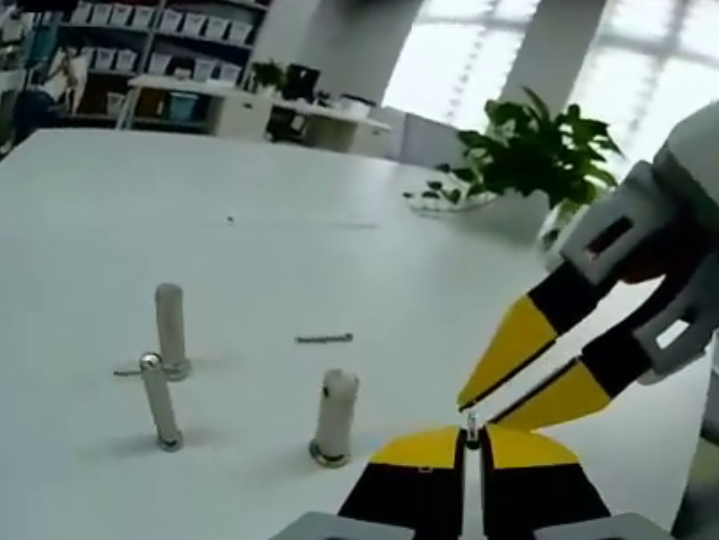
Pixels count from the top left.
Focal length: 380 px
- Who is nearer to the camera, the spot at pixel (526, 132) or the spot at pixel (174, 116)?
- The spot at pixel (526, 132)
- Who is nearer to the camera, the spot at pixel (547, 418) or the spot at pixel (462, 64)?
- The spot at pixel (547, 418)
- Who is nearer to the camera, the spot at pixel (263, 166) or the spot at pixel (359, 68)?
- The spot at pixel (263, 166)
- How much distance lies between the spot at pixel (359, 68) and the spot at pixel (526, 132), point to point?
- 4.51 metres
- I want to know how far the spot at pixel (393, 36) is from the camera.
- 4.10 metres
